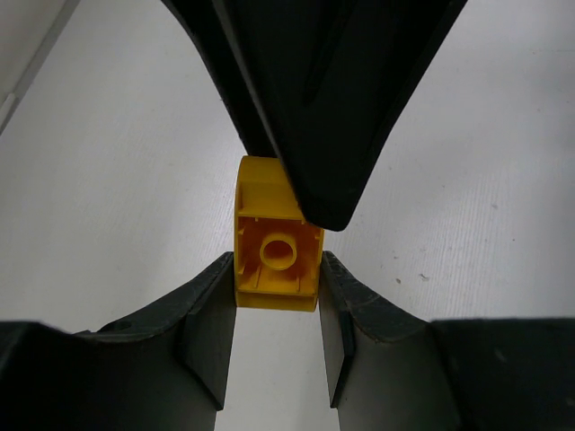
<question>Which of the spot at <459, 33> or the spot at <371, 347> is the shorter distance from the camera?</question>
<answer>the spot at <371, 347></answer>
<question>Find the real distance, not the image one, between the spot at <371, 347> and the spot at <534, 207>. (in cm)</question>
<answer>about 44.1 centimetres</answer>
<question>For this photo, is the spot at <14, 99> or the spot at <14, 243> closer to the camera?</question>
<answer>the spot at <14, 243></answer>
